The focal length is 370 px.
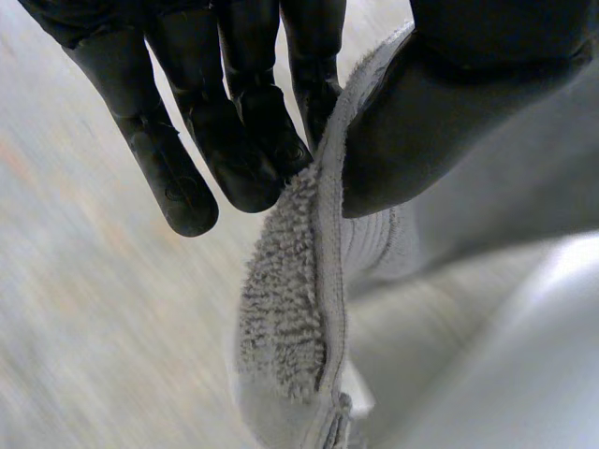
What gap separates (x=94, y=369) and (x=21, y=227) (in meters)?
0.194

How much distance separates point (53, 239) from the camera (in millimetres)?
450

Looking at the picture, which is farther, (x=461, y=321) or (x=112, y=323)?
(x=461, y=321)

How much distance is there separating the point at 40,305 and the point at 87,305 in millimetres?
51

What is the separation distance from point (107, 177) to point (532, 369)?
23.20 inches

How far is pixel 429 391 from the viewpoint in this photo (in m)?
0.522

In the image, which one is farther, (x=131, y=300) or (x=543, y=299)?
(x=543, y=299)

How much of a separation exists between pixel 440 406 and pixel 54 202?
1.866 ft

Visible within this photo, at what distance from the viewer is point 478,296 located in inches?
22.69

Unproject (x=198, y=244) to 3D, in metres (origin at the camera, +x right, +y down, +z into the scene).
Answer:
(-0.136, 0.023, 0.492)

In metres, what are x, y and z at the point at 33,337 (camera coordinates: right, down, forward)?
(-0.311, 0.128, 0.424)

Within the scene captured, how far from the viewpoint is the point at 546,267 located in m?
0.611

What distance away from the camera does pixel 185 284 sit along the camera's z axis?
1.563 ft

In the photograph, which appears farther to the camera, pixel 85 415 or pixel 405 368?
pixel 405 368

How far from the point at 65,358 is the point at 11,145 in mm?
276

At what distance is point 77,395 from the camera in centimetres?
42.2

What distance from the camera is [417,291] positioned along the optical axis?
0.554m

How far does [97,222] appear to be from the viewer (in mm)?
467

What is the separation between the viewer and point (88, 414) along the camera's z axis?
420 mm

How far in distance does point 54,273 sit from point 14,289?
0.146 ft

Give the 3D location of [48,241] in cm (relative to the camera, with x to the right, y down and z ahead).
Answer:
(-31.1, 1.8, 44.9)
